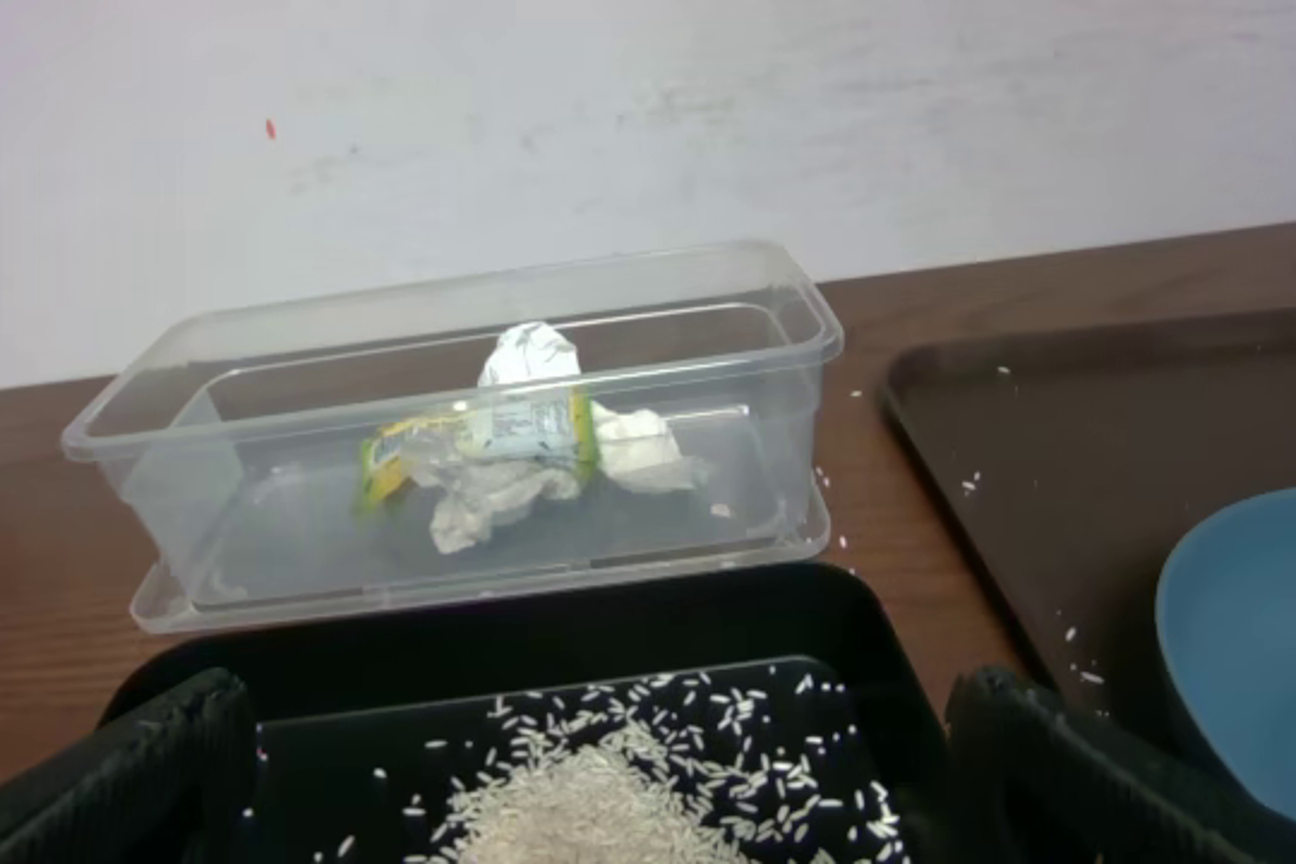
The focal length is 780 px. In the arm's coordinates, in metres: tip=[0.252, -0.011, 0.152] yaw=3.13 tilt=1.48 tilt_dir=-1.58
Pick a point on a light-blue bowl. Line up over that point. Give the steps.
Light-blue bowl: at (1261, 572)
Spot straight below the gripper: below the picture
Offset right in the picture ≈ 0.221 m
Offset up in the picture ≈ 0.143 m
Picture right, in the arm's axes = (cos(yaw), sin(yaw)) = (cos(3.13), sin(3.13)) = (-1.000, 0.012)
Picture up, in the arm's axes = (-sin(yaw), cos(yaw)) = (-0.012, -1.000)
Move = offset right × picture right + offset up × picture up = 0.221 × (-1.000, 0.012) + 0.143 × (-0.012, -1.000) = (-0.223, -0.140) m
Target = tip + move = (0.252, -0.011) + (-0.223, -0.140) = (0.029, -0.151) m
Length of the move = √((-0.223)² + (-0.140)²) = 0.263 m
Already lined up (within 0.02 m)? 0.263 ≥ 0.02, so no
